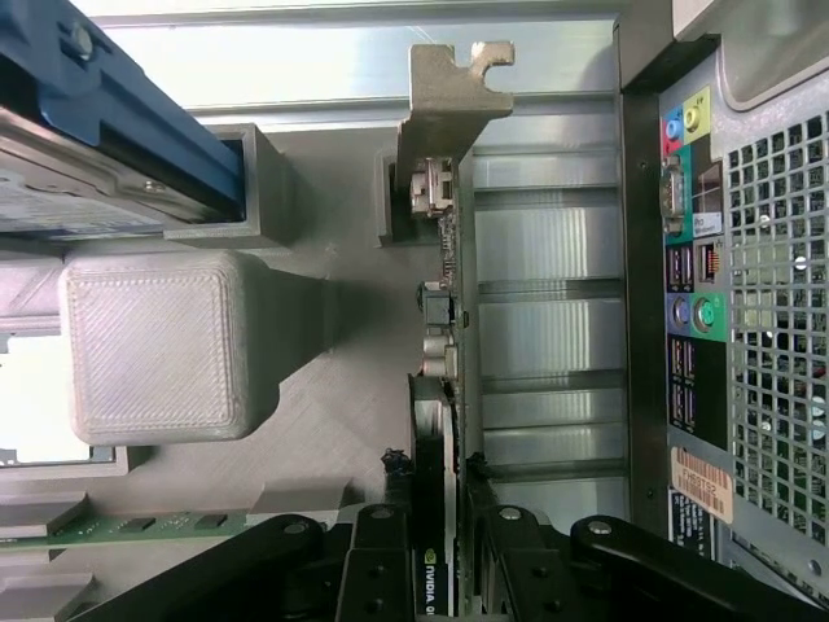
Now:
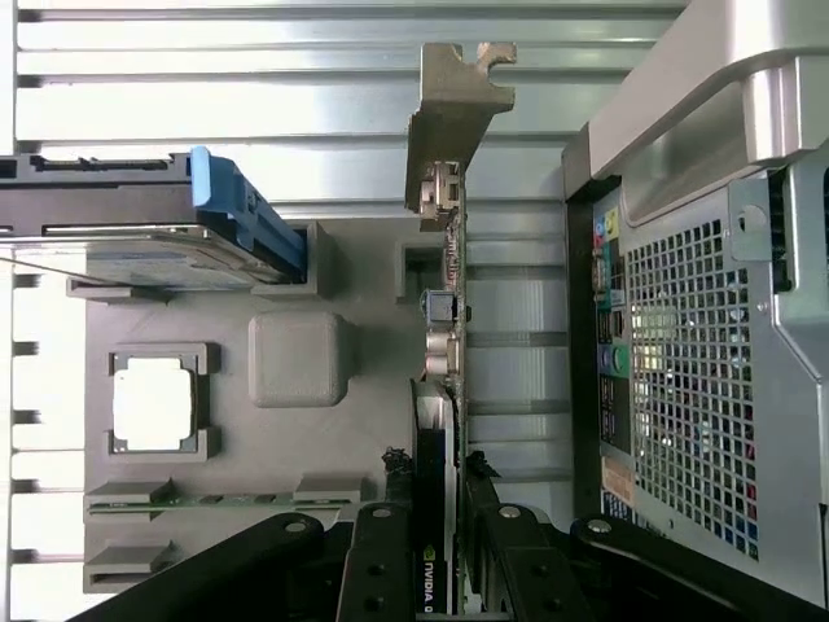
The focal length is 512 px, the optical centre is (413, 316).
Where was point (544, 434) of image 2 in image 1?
[588, 417]
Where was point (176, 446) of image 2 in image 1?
[85, 455]
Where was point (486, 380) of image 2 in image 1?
[509, 348]
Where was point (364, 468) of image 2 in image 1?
[347, 474]
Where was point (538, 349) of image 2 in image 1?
[579, 302]
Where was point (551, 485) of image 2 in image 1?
[596, 483]
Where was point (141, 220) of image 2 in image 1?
out of view
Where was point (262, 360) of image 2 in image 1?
[84, 358]
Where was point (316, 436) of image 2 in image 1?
[281, 431]
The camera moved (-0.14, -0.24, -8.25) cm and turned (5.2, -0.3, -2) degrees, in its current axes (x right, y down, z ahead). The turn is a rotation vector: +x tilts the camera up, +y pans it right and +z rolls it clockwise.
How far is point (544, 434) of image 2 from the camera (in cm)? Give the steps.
Same point in image 1: (588, 417)
Lens distortion: small
Corrected for the turn = (588, 417) rotated by (-5.2, 0.3, 2) degrees = (591, 473)
Shift in x = 591 - 544 = 47 px
Pixels from centre = 591 - 413 = 178 px
Depth = (focal length * move right - pixels from centre * move ahead) / shift = (512 * (-0.14) - 178 * (-8.25)) / 47 = (-71.68 - (-1468.5)) / 47 = 1396.82 / 47 = 29.7 cm
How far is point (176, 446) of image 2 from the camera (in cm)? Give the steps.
Same point in image 1: (85, 455)
Lens distortion: small
Corrected for the turn = (85, 455) rotated by (-5.2, 0.3, 2) degrees = (74, 494)
Shift in x = 74 - 176 = -102 px
Pixels from centre = 74 - 413 = -339 px
Depth = (focal length * move right - pixels from centre * move ahead) / shift = (512 * (-0.14) - (-339) * (-8.25)) / (-102) = (-71.68 - 2796.75) / (-102) = -2868.43 / (-102) = 28.1 cm
